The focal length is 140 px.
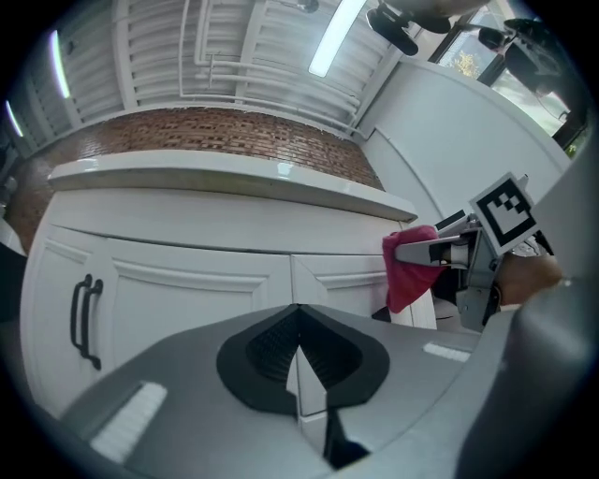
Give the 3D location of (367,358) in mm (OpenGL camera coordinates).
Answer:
(28, -50, -45)

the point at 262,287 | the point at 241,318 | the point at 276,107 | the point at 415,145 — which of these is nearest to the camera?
the point at 241,318

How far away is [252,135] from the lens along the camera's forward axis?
1.05 m

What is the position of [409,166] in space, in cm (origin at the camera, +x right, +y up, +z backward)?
(109.8, 72.0, -111.8)

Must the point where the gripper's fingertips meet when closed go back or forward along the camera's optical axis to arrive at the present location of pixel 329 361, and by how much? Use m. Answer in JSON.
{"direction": "back", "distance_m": 0.040}

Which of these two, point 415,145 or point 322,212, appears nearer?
point 322,212

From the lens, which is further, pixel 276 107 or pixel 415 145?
pixel 276 107

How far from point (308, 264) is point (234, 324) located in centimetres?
13.2

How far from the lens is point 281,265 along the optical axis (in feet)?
0.60

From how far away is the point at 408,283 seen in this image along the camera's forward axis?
16.6 cm

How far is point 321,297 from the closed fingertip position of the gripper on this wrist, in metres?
0.08

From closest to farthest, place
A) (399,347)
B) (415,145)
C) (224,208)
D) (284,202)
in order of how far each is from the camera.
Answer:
(399,347) < (224,208) < (284,202) < (415,145)

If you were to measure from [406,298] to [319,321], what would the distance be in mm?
173

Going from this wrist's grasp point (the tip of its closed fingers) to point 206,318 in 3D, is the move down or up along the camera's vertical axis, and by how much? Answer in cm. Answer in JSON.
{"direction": "down", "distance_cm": 3.7}

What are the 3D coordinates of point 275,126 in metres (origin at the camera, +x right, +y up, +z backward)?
(-0.254, 1.170, -1.253)

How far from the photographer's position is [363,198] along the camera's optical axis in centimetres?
24.7

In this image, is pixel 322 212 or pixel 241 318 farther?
pixel 322 212

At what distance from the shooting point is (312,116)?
5.094ft

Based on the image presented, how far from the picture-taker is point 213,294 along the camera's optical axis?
0.470ft

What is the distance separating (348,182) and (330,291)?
0.647ft

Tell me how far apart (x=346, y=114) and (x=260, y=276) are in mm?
2546

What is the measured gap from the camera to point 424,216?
38.95 inches

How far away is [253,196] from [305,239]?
0.11 metres

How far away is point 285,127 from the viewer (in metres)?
1.31

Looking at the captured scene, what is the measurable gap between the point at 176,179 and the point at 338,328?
0.26m

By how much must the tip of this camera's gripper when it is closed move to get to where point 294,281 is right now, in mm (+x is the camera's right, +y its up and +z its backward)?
(-15, -3, -68)

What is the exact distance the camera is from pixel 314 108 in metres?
1.58
